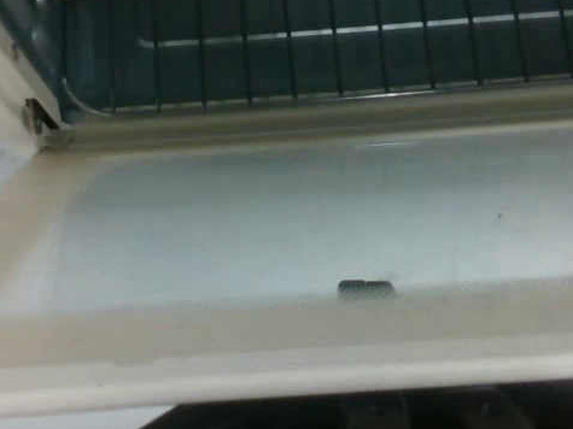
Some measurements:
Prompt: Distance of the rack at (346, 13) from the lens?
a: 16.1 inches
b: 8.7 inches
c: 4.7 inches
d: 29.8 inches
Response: a

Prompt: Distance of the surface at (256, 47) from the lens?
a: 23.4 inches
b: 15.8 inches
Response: b

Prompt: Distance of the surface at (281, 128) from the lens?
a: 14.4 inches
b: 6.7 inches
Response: a

